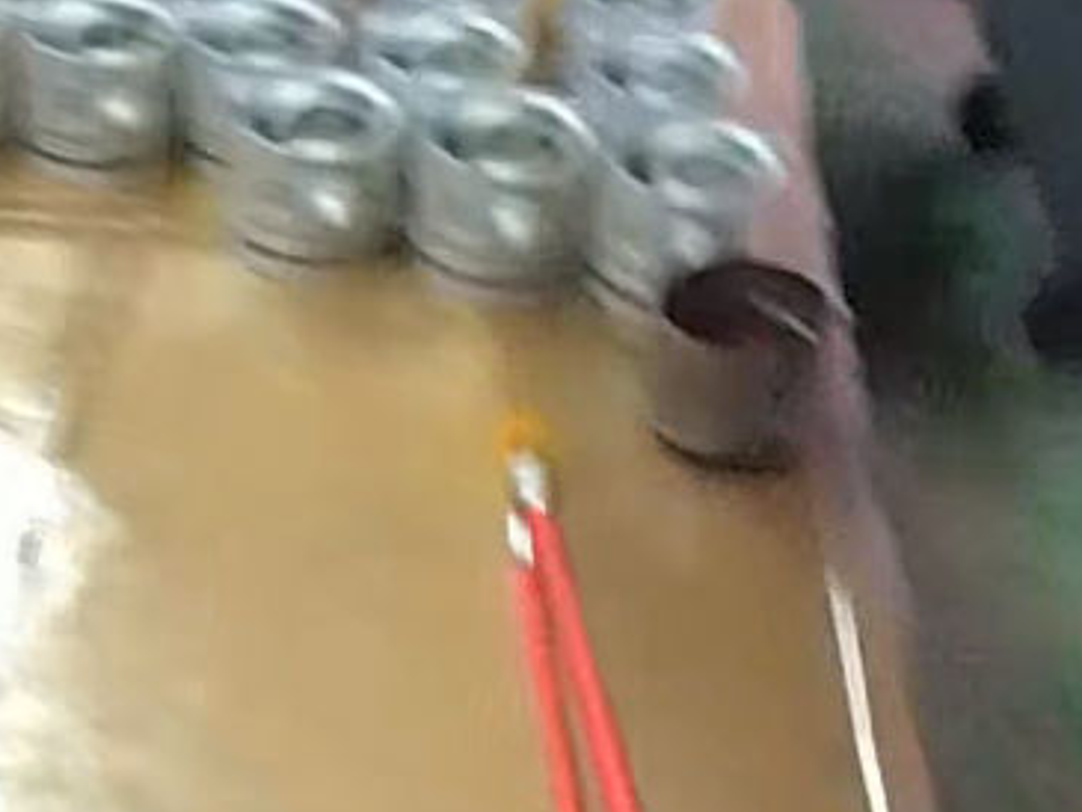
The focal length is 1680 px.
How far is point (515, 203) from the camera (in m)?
1.021
